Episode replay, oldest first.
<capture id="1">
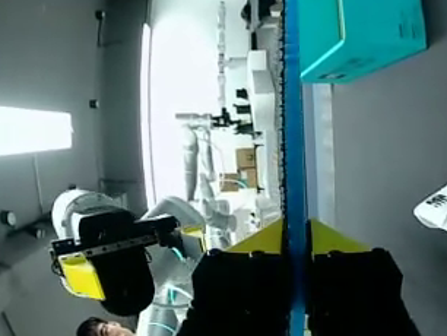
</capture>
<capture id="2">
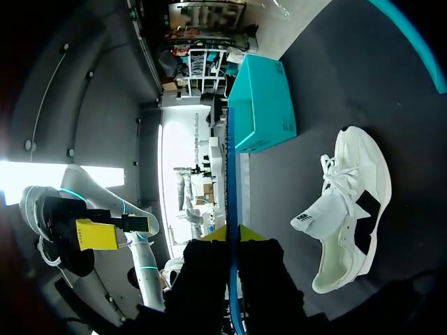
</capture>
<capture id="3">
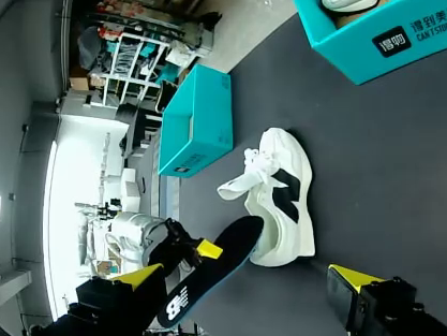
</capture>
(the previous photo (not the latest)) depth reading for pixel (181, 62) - 249 cm.
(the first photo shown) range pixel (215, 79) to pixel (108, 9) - 228 cm.
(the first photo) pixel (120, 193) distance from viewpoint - 496 cm.
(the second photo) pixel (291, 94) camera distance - 40 cm.
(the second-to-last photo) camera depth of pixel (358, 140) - 17 cm.
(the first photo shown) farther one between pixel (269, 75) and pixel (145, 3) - Pixel (145, 3).
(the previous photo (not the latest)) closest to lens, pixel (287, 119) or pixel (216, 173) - Pixel (287, 119).
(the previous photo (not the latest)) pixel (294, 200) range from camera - 44 cm.
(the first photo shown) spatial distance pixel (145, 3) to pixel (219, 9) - 131 cm.
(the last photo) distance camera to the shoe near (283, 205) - 39 cm.
